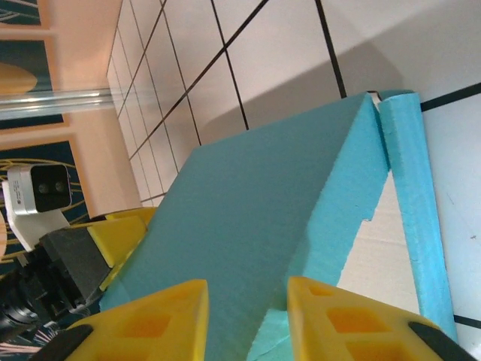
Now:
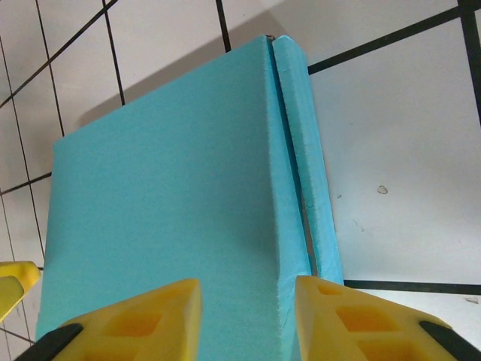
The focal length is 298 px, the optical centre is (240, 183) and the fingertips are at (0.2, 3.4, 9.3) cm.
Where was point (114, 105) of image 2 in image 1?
[235, 116]
